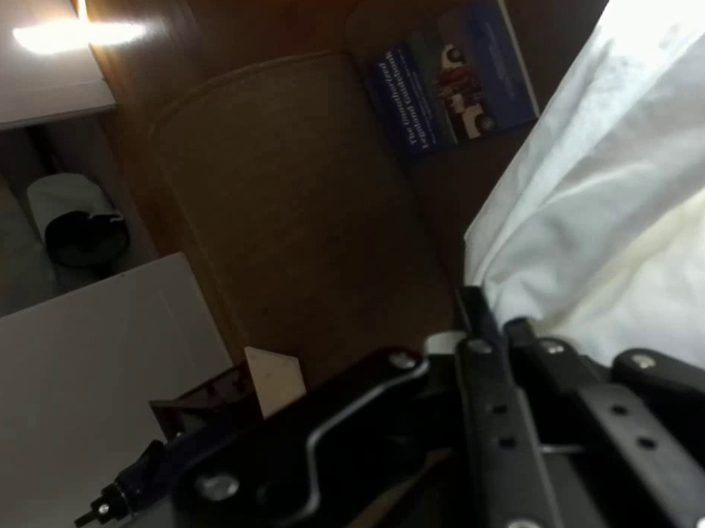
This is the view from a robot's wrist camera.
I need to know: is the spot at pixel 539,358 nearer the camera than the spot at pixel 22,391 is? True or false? true
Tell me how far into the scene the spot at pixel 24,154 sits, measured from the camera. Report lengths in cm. ~342.1 centimeters
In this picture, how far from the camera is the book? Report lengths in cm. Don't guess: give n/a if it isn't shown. ~71.5 centimeters
